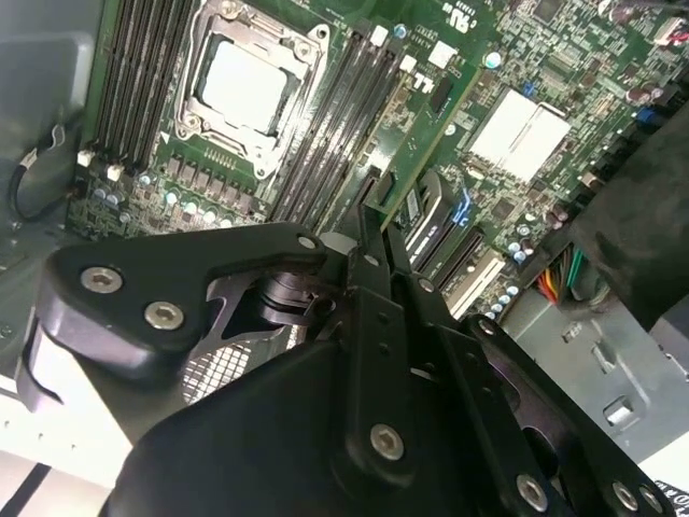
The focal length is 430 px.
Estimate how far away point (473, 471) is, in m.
0.07
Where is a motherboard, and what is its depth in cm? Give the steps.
Pixel: (467, 117)
Opposite edges: (78, 158), (604, 158)
Apparent size = 604 - 78 = 526 px
Real size ~ 33.3 cm
Distance = focal length * real size / apparent size = 430 * 33.3 / 526 = 27.2 cm
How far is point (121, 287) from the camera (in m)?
0.07
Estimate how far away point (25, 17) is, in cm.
19.9
